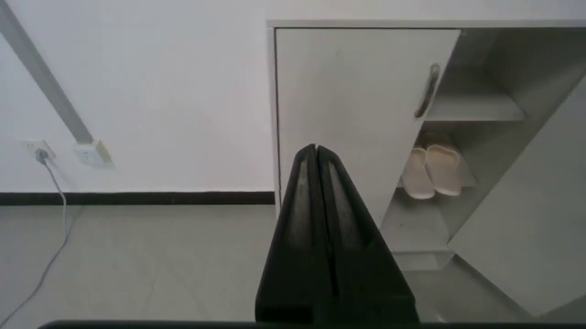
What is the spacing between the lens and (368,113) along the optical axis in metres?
0.479

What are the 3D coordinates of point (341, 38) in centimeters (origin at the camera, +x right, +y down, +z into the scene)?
(6.6, -16.4, 38.5)

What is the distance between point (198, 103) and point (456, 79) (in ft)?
2.069

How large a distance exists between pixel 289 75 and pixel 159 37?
42.1cm

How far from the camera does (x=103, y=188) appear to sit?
1.047 m

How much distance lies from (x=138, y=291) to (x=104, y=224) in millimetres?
296

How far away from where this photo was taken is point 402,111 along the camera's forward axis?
48.1 cm

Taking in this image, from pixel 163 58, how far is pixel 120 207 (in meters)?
0.640

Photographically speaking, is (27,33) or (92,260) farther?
(92,260)

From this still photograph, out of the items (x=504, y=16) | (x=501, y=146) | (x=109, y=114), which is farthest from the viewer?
(x=109, y=114)

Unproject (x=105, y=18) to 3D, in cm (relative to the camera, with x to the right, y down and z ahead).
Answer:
(-39.4, -31.8, 64.7)

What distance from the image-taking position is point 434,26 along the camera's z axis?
0.376m

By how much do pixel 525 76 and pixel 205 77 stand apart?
2.264 feet

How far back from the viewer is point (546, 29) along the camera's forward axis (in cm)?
54.3

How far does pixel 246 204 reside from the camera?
110.1cm

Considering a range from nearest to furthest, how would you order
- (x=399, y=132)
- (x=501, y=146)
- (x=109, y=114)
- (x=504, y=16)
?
(x=504, y=16) → (x=399, y=132) → (x=501, y=146) → (x=109, y=114)

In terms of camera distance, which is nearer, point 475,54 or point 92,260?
point 475,54

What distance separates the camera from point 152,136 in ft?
2.886

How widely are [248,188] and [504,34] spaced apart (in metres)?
0.817

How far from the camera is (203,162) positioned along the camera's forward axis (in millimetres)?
957

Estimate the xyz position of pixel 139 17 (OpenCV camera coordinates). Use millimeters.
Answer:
(-321, -320, 646)

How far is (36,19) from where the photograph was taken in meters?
0.650

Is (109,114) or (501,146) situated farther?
(109,114)
